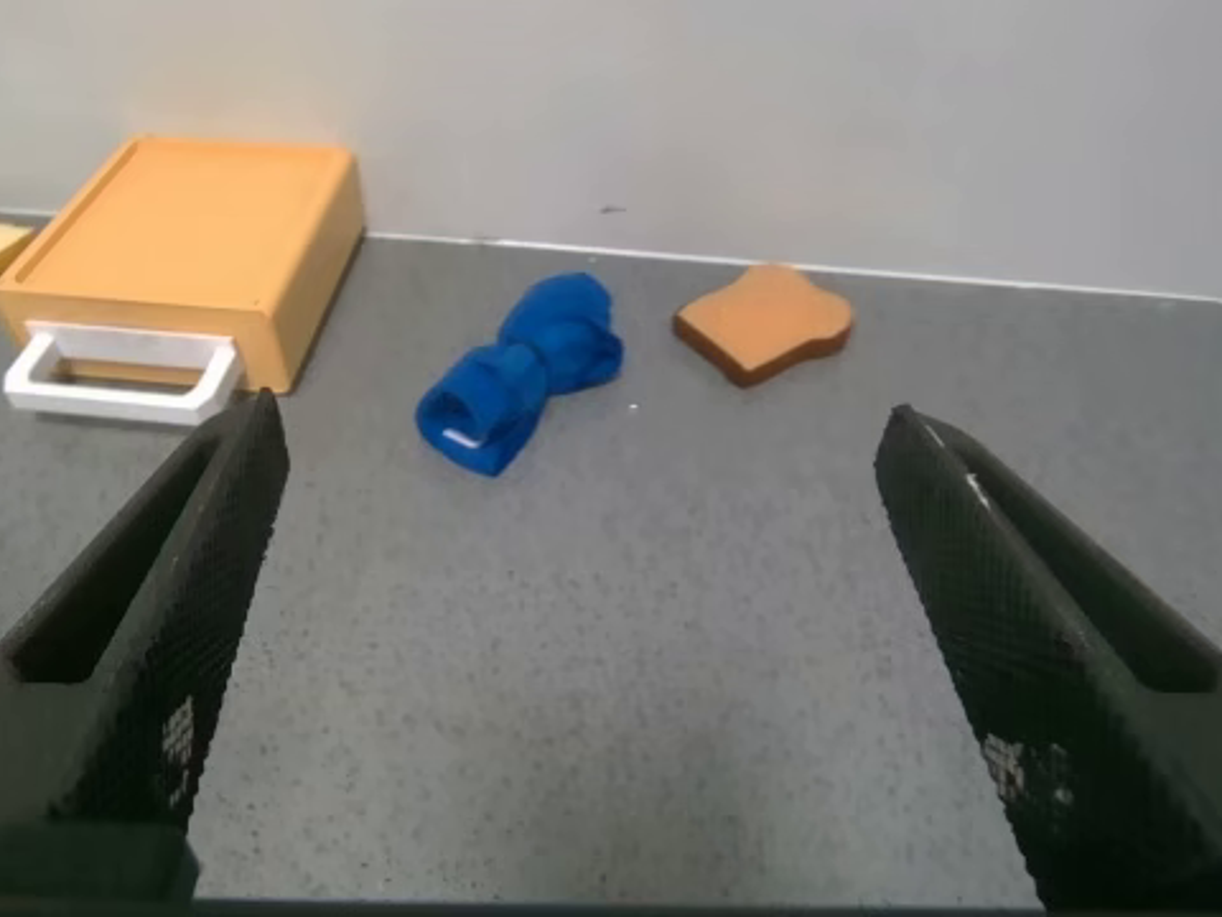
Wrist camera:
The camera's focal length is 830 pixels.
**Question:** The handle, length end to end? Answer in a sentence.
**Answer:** I'd guess 10.7 centimeters.

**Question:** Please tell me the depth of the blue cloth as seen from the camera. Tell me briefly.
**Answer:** Close to 36.7 centimeters.

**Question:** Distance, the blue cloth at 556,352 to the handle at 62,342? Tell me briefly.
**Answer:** Estimated: 23.2 centimeters.

